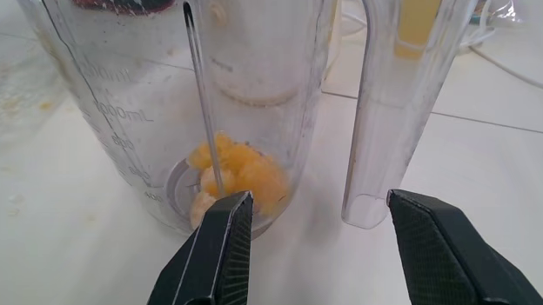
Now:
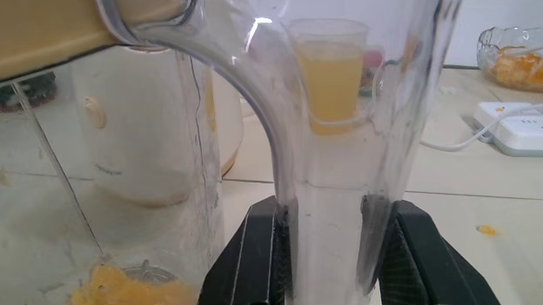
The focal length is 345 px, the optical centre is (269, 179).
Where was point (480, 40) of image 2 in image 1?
out of view
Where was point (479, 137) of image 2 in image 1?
out of view
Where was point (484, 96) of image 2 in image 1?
out of view
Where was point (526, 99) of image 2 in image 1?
out of view
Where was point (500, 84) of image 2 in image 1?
out of view
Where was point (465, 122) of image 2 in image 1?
out of view
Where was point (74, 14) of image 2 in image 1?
out of view
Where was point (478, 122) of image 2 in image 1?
out of view
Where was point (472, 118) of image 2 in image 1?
out of view
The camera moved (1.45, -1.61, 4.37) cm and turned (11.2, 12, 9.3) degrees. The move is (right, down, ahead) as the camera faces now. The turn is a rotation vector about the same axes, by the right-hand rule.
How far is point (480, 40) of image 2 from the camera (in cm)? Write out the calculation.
Match in image 1: out of view, so can't triangulate
Estimated depth: about 56.6 cm
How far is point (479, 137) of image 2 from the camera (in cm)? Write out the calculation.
Match in image 1: out of view, so can't triangulate
Estimated depth: about 38.4 cm
